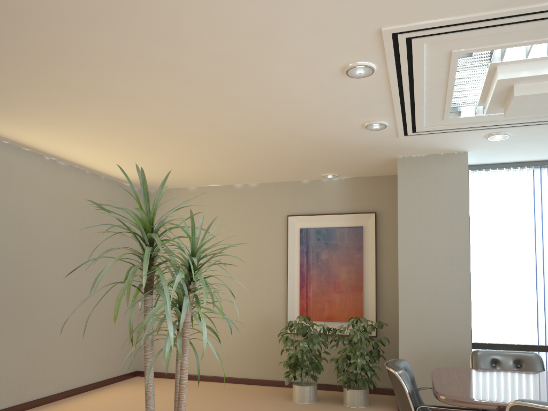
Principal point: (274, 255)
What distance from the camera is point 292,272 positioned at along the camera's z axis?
273 inches

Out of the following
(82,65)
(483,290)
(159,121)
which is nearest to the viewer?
(82,65)

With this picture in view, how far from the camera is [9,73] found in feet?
11.6

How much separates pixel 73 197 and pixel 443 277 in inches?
190

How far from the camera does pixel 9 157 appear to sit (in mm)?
5323

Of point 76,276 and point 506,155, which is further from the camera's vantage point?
point 76,276

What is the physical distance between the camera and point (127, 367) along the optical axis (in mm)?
7385

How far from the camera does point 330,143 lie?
204 inches

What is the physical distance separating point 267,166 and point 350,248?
1.65 metres

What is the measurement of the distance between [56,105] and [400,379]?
3699 millimetres

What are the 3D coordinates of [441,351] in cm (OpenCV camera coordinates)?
(192, 110, 541)

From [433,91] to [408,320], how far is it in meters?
2.73

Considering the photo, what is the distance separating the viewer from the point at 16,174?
5416 millimetres

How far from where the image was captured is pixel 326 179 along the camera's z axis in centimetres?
691

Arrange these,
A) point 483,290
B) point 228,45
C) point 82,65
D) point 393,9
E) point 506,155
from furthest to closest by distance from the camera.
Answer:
point 483,290 > point 506,155 > point 82,65 > point 228,45 > point 393,9

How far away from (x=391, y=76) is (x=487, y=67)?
68cm

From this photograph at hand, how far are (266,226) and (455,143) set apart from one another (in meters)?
2.99

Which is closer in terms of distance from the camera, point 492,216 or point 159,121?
point 159,121

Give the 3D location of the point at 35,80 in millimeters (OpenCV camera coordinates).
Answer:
(-1850, -1364, 3663)

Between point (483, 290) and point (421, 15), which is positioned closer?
point (421, 15)

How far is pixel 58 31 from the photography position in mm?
2957

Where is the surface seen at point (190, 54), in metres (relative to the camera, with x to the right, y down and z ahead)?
(-0.57, -1.38, 3.24)

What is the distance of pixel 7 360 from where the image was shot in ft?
17.3
